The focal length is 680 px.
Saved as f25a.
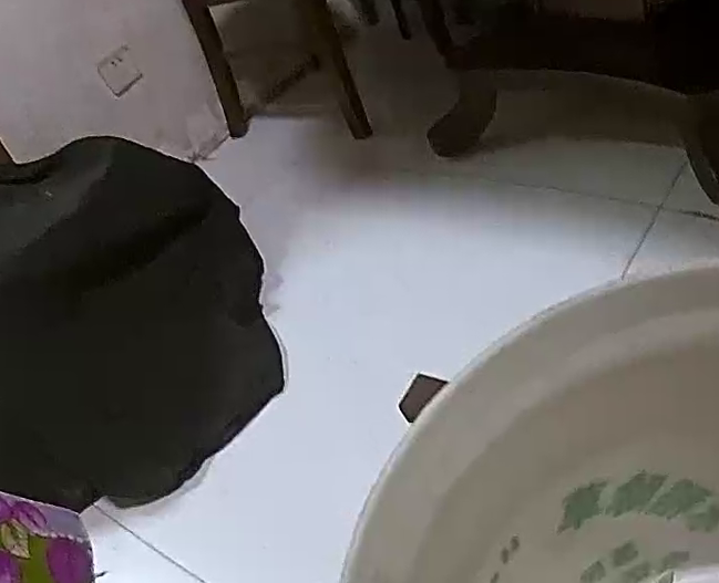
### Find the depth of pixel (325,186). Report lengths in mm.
Roughly 1318 millimetres.

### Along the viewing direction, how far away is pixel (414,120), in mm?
Roughly 1390 millimetres.

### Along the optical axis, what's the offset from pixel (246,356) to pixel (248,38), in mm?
Roughly 653 millimetres.

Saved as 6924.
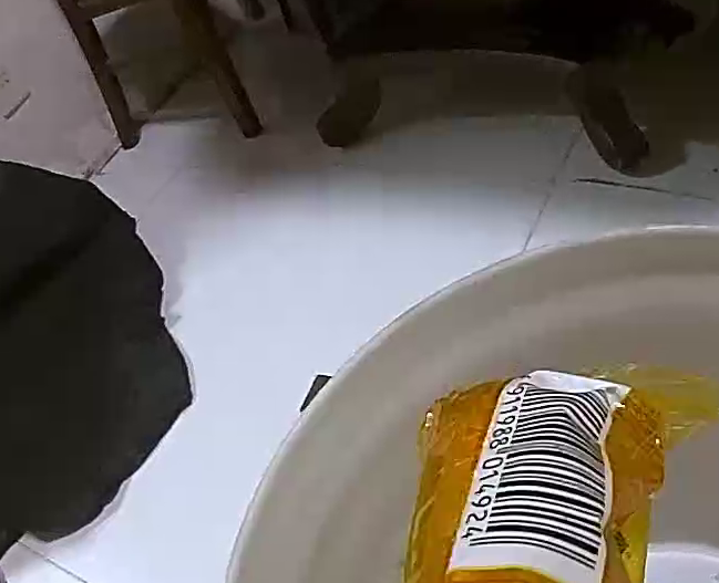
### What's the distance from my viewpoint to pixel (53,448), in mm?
Roughly 871 millimetres.

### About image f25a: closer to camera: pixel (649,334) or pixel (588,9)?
Pixel (649,334).

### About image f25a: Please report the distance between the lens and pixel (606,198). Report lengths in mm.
Roughly 1018 millimetres.

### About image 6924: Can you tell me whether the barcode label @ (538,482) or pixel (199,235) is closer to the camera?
The barcode label @ (538,482).

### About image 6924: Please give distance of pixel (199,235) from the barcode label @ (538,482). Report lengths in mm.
Roughly 1148 millimetres.

